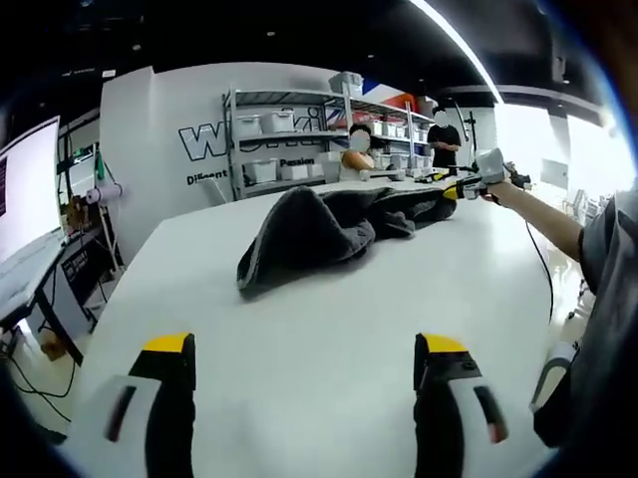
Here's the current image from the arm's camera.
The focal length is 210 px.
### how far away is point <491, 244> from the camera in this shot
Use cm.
30.4 centimeters

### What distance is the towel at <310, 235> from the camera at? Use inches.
11.5 inches

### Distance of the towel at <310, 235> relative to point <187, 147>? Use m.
2.585 meters

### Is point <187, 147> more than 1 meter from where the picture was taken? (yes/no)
yes

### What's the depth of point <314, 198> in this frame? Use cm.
26.5 centimeters

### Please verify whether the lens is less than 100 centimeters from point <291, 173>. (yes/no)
no

